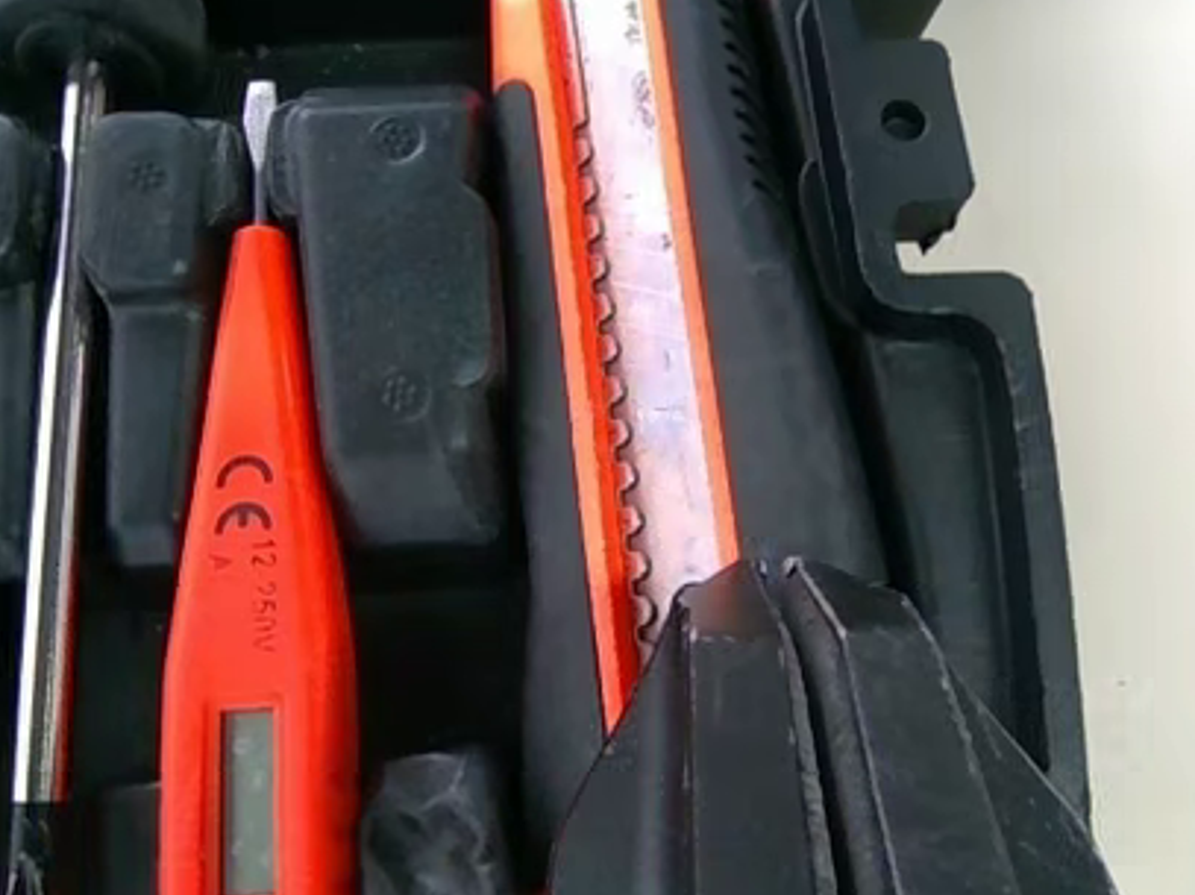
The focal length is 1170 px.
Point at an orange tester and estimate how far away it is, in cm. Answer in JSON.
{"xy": [242, 805], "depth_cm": 10.4}
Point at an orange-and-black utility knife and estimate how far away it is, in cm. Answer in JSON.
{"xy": [629, 274], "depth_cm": 11.8}
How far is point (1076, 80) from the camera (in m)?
0.154
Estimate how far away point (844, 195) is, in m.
0.117
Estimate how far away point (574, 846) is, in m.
0.066
